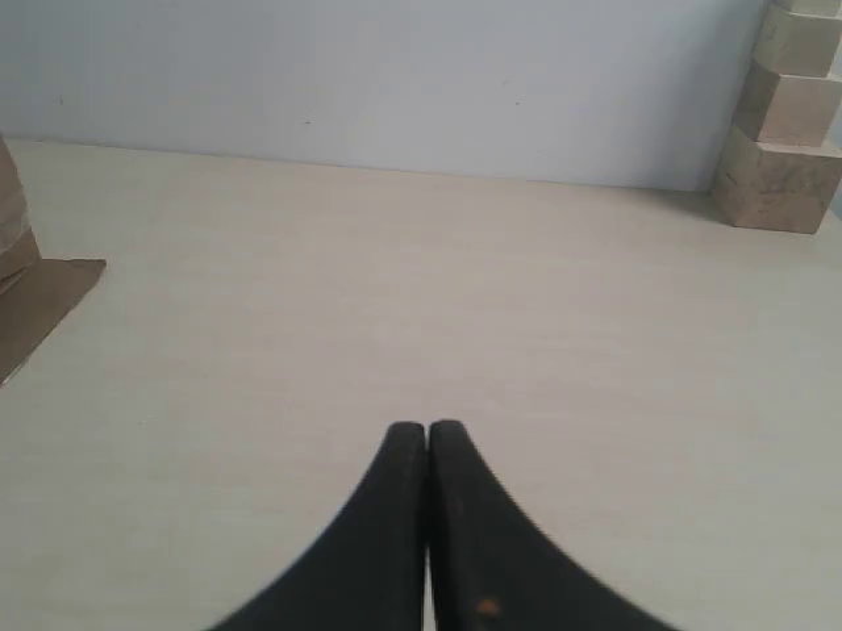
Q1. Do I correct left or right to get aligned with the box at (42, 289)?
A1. Left

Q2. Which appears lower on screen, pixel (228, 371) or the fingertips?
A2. The fingertips

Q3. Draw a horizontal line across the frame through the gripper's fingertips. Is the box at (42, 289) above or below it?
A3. Above

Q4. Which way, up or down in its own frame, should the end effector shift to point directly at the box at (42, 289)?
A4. Down

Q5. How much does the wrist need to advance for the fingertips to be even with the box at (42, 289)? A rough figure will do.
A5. About 32 centimetres

